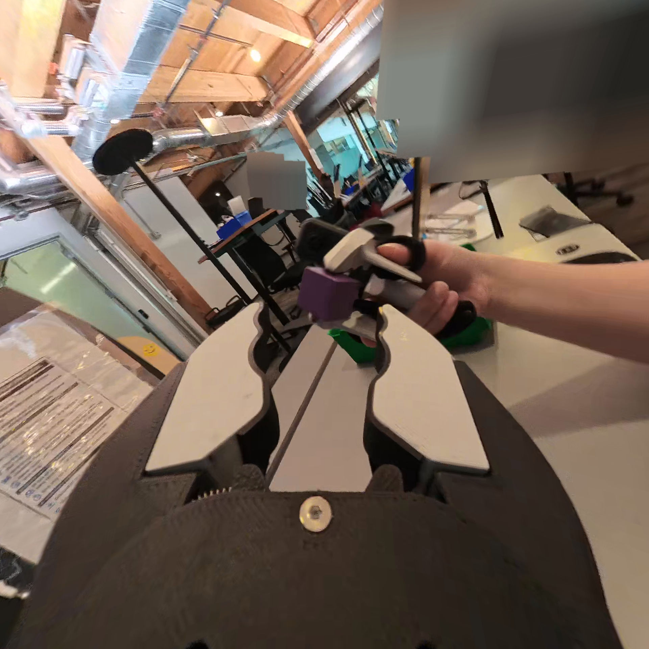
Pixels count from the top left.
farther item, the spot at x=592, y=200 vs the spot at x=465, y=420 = the spot at x=592, y=200
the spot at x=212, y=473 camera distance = 6.2 cm
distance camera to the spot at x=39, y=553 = 29.1 cm
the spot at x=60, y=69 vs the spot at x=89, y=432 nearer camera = the spot at x=89, y=432
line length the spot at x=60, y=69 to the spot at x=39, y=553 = 334.1 cm
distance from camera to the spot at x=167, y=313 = 458.8 cm
